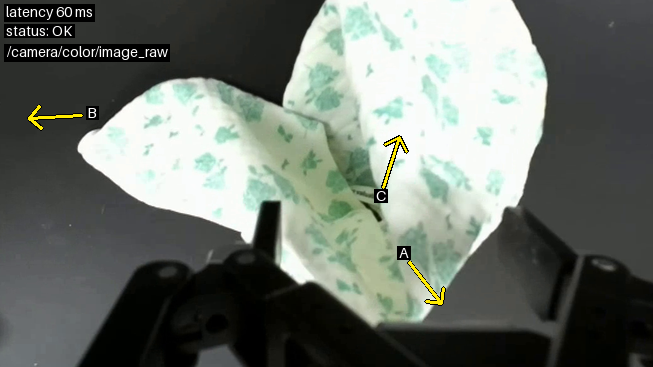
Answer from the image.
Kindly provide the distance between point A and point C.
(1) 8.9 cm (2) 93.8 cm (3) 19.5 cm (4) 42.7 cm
3
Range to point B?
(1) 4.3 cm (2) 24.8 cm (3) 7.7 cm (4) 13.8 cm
2
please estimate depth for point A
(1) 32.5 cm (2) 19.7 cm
1
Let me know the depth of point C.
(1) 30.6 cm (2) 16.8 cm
2
